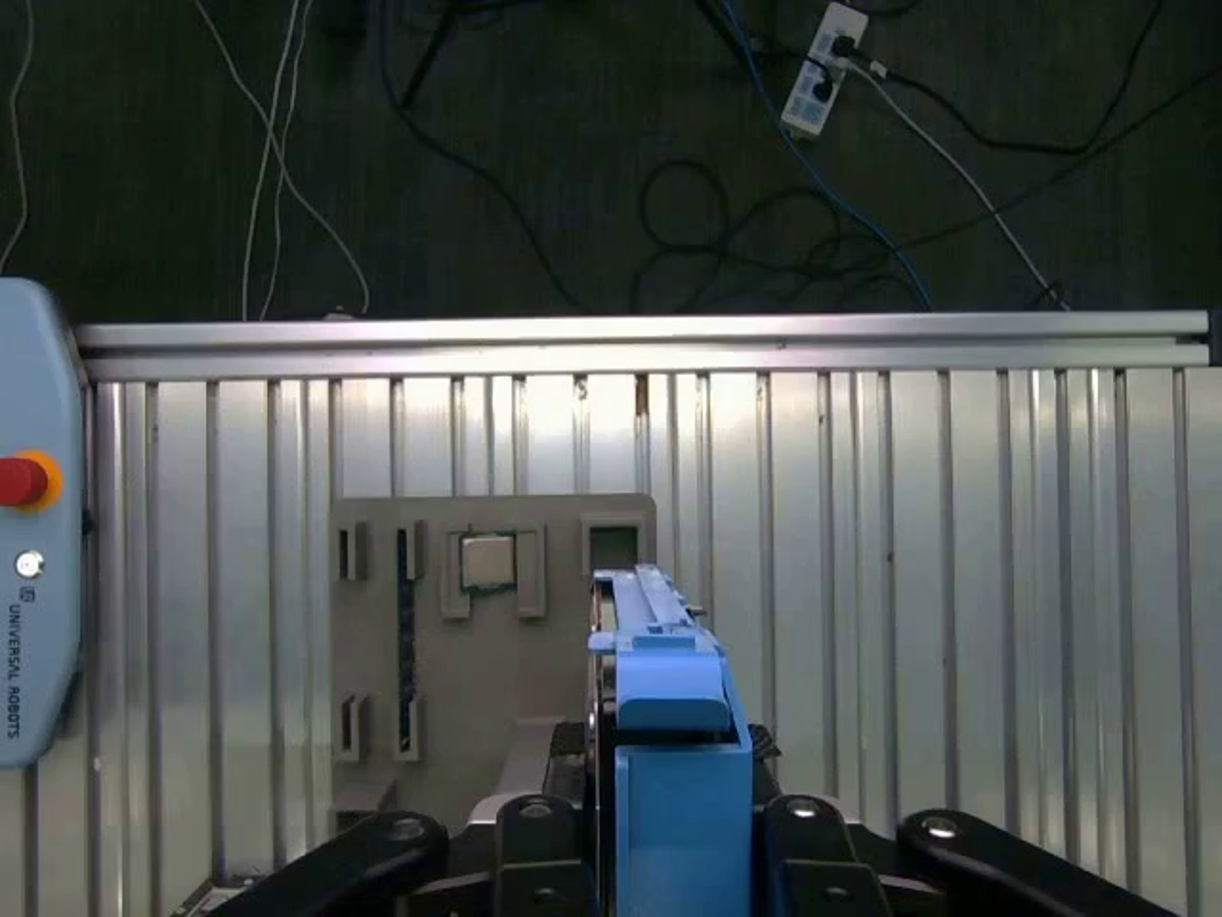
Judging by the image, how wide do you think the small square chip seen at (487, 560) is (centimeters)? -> I'd say 3.3cm.
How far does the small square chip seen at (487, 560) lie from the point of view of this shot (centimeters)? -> 47.5cm from the camera.
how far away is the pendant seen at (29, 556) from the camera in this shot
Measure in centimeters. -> About 45.2cm from the camera.
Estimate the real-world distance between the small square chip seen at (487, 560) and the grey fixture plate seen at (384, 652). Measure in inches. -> Around 3.5in.
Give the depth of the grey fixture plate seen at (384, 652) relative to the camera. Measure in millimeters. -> It's about 481mm away.
